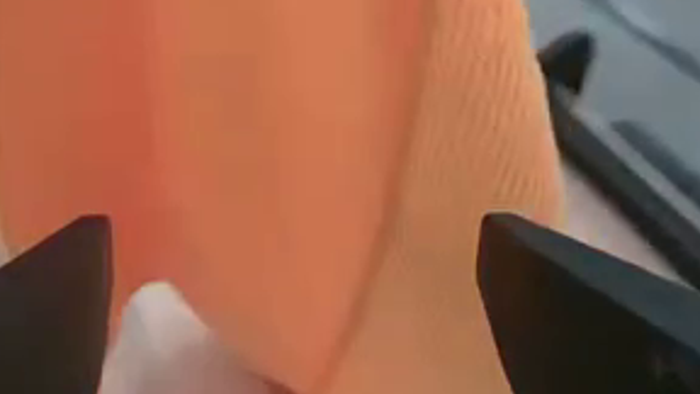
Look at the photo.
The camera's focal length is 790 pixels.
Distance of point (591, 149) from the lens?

about 0.509 m

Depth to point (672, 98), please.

about 2.240 m

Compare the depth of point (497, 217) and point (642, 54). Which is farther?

point (642, 54)

